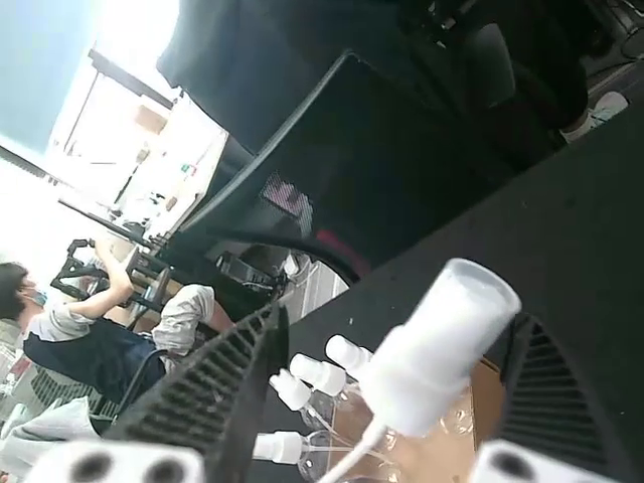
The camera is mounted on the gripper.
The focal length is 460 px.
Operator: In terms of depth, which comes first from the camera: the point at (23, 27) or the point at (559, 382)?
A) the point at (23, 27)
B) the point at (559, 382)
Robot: B) the point at (559, 382)
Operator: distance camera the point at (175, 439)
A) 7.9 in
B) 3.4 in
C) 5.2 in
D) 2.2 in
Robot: B) 3.4 in
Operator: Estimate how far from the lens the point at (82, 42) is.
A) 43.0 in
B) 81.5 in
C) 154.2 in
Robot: B) 81.5 in
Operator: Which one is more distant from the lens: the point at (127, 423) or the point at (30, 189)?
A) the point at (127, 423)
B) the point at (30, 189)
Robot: B) the point at (30, 189)
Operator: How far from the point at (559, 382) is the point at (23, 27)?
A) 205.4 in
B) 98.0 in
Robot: B) 98.0 in
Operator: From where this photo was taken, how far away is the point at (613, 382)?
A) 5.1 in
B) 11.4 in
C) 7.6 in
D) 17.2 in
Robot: B) 11.4 in
